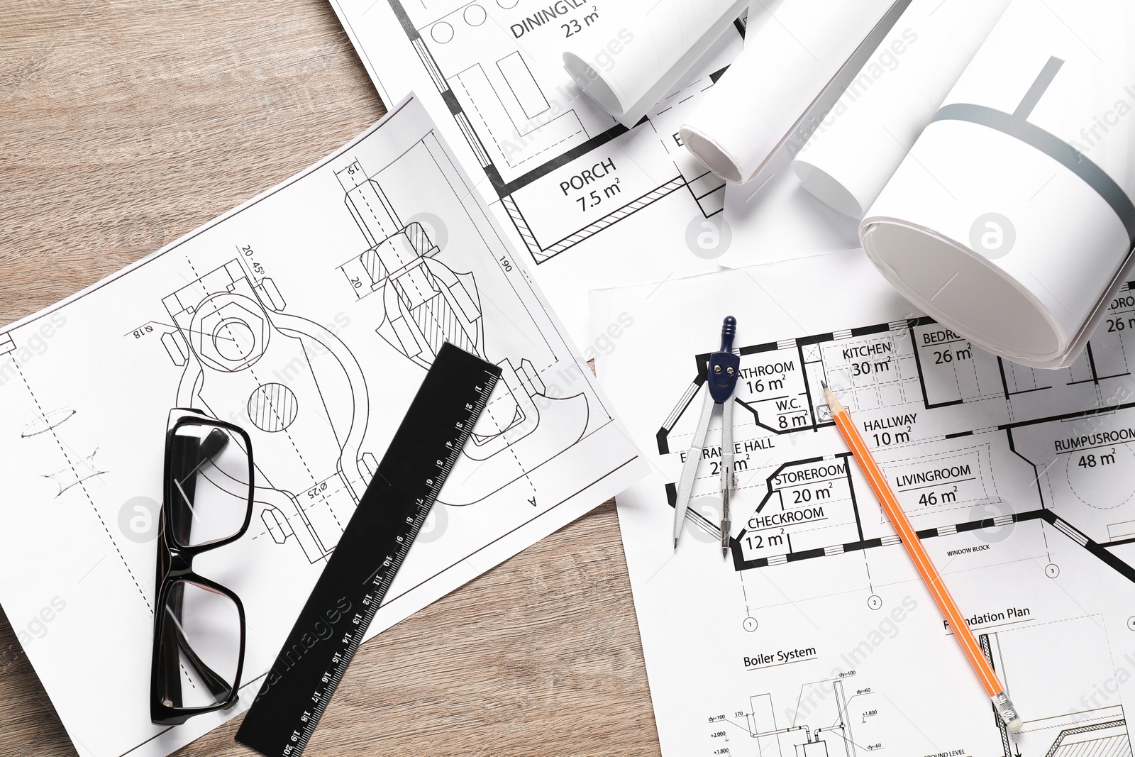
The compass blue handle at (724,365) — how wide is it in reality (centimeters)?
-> 1.4 centimeters
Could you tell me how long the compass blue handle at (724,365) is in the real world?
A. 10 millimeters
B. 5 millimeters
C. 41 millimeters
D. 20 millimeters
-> C.
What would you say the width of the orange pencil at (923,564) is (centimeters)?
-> 0.6 centimeters
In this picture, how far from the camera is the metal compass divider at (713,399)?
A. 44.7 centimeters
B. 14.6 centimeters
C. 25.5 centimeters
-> A.
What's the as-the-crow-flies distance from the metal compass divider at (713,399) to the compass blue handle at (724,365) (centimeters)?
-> 1.7 centimeters
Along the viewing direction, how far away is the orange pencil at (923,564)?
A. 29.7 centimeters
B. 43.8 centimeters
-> B.
